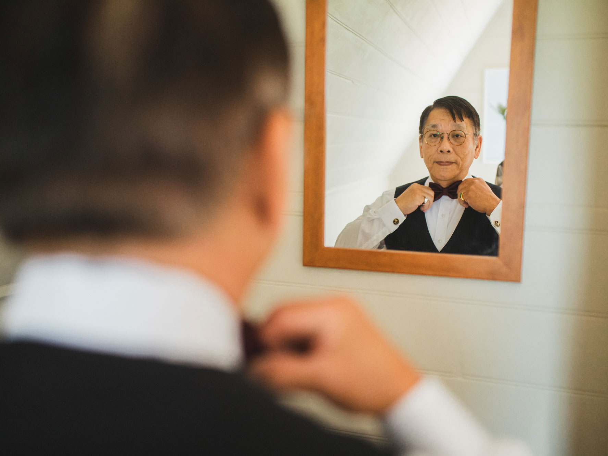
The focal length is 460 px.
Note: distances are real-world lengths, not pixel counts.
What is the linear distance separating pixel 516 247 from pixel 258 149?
1096mm

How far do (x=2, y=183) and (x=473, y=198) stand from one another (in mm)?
1161

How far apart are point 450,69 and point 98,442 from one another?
1226mm

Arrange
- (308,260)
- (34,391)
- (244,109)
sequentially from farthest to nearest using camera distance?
(308,260) > (244,109) > (34,391)

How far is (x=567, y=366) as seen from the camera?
1.26 metres

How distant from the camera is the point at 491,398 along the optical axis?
134 centimetres

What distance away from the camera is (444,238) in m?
1.32

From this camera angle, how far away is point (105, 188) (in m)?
0.31

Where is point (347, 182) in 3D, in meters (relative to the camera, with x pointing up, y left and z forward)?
(0.14, -0.13, 1.39)

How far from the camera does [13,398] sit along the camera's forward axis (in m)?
0.28

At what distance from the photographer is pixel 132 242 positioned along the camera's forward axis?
0.33m

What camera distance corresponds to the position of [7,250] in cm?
37

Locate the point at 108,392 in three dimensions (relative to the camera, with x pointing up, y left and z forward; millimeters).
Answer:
(-100, 118, 279)

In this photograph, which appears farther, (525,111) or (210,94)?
(525,111)

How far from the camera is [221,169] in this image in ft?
1.10

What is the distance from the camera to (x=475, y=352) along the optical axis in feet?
4.39

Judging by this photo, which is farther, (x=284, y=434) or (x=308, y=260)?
(x=308, y=260)

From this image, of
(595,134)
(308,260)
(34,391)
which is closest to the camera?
(34,391)

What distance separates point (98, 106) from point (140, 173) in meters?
0.05

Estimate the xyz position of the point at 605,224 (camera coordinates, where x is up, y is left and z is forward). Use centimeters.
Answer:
(1, -80, 120)

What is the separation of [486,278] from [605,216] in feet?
1.13

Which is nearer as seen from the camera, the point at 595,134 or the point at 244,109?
the point at 244,109

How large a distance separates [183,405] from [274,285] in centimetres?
125
